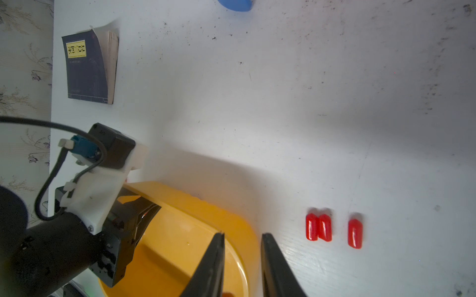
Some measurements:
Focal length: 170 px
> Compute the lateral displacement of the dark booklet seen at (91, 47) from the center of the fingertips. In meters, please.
That's 0.297 meters left.
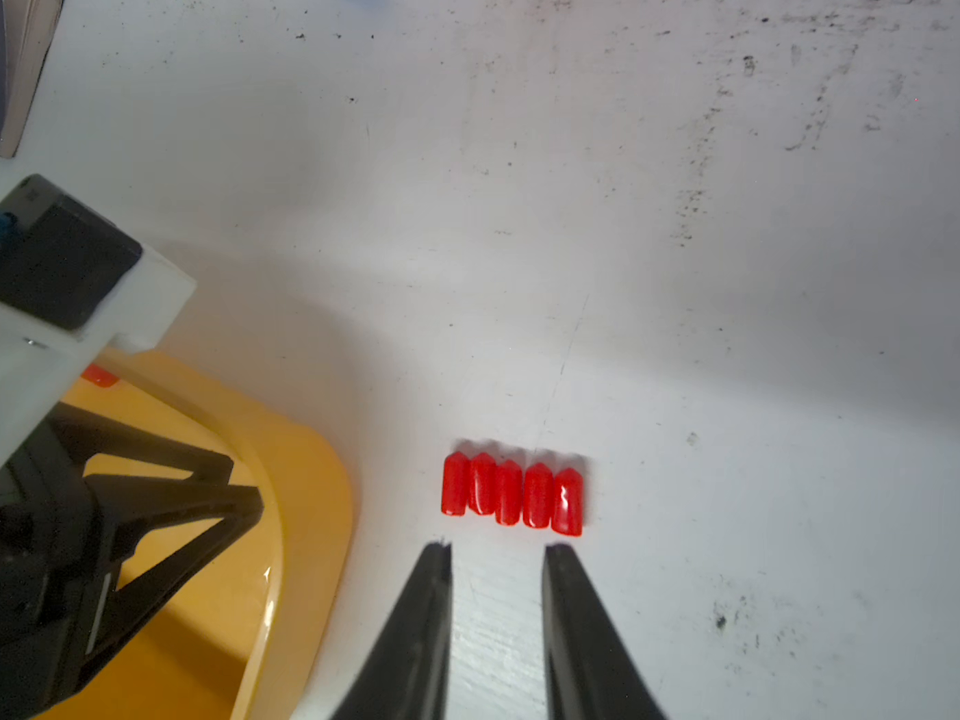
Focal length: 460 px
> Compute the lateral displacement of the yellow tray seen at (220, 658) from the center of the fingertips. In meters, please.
That's 0.135 meters left.
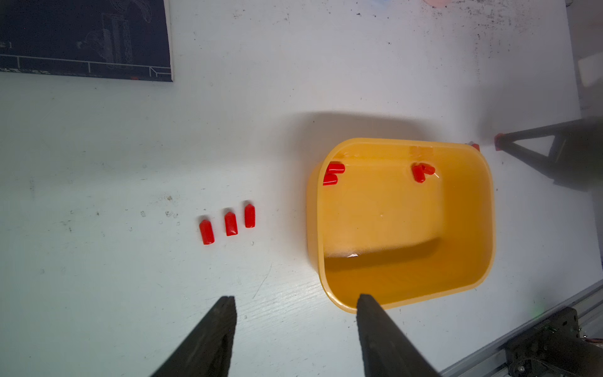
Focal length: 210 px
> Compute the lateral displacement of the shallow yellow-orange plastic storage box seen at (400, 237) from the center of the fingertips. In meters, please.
That's 0.147 meters right.
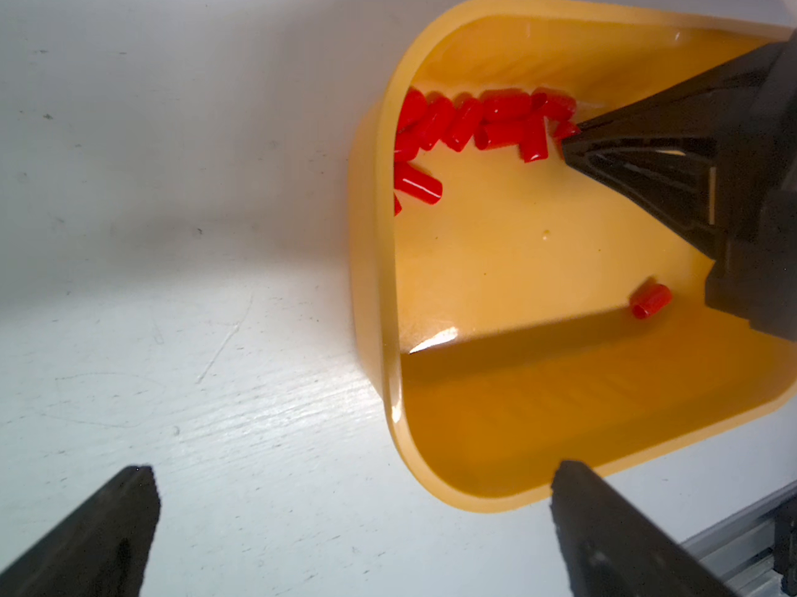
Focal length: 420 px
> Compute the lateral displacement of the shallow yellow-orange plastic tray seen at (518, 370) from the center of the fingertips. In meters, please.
That's 0.083 meters right.
